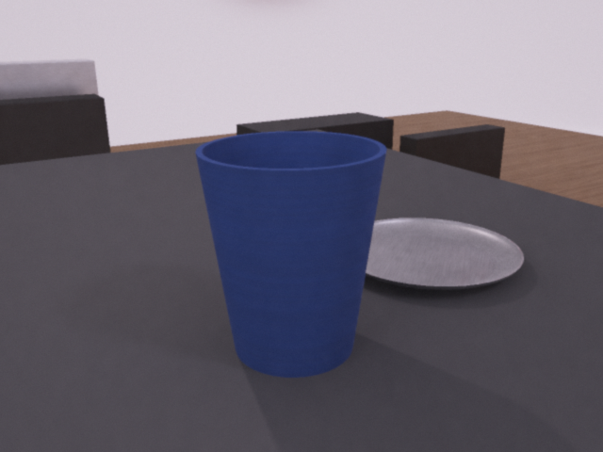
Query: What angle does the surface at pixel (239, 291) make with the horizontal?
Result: 83°
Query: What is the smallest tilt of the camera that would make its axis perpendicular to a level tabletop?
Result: 71°
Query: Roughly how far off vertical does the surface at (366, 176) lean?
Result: 8°
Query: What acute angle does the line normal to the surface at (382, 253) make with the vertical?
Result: 0°
